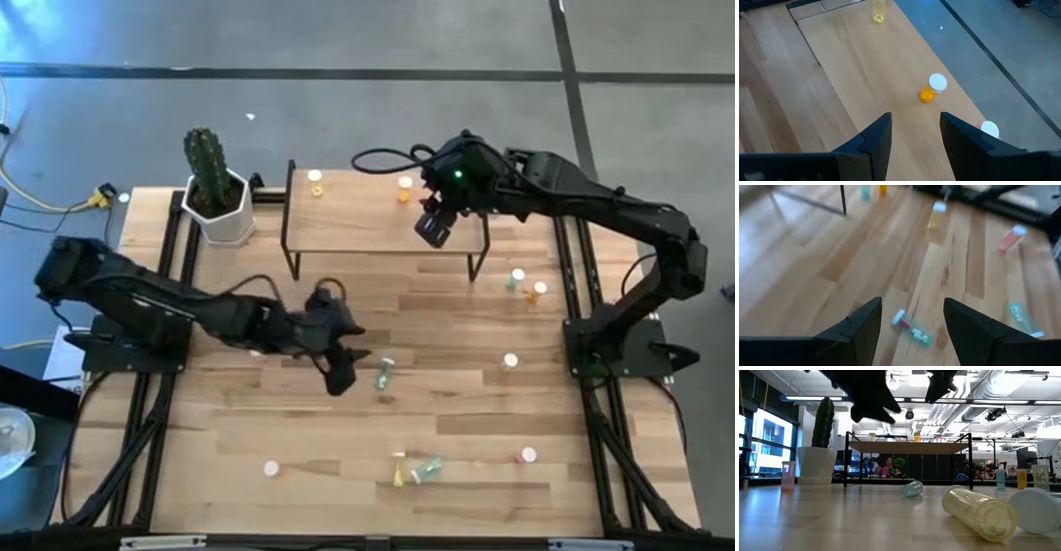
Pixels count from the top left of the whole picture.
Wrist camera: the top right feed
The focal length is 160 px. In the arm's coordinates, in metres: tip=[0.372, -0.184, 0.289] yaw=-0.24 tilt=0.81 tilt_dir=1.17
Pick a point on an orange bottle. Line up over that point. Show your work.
Orange bottle: pixel (931, 89)
Going straight down, the gripper lands at: (893, 144)
Gap right in the picture ~ 0.045 m
Gap up in the picture ~ 0.068 m
Picture right, in the arm's axes = (cos(yaw), sin(yaw)) = (cos(-0.24), sin(-0.24)) = (0.971, -0.238)
Picture up, in the arm's axes = (-sin(yaw), cos(yaw)) = (0.238, 0.971)
Move = gap right * picture right + gap up * picture up = 0.045 * (0.971, -0.238) + 0.068 * (0.238, 0.971) = (0.060, 0.055) m
Target = tip + move = (0.372, -0.184) + (0.060, 0.055) = (0.432, -0.129) m
Distance to move = sqrt(0.060**2 + 0.055**2) = 0.081 m
Already lined up (within 0.02 m)? 0.081 >= 0.02, so no
